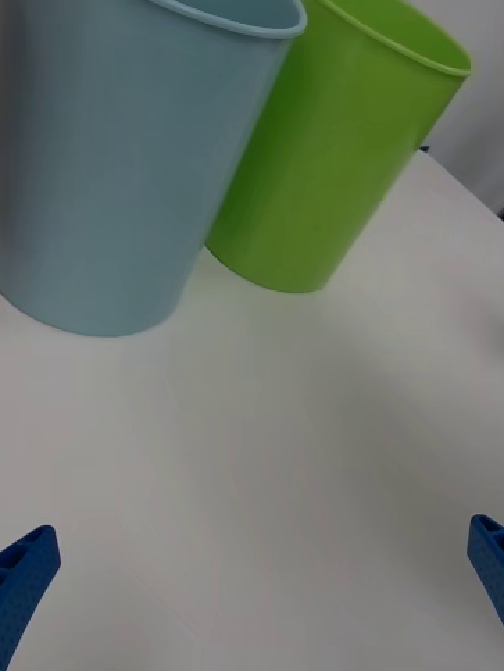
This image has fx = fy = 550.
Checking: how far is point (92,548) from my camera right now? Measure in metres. 0.288 metres.
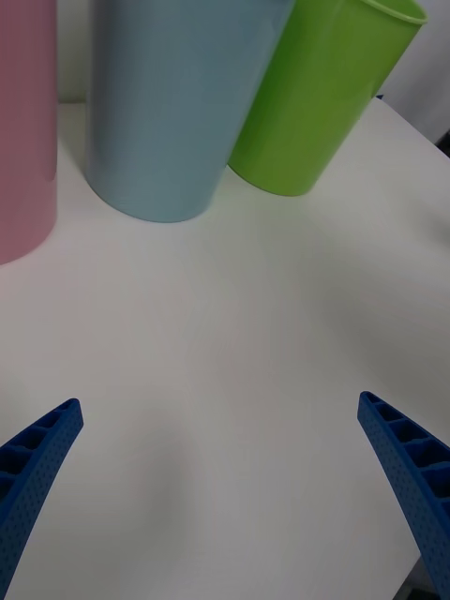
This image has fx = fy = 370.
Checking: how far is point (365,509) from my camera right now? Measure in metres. 0.285 metres.
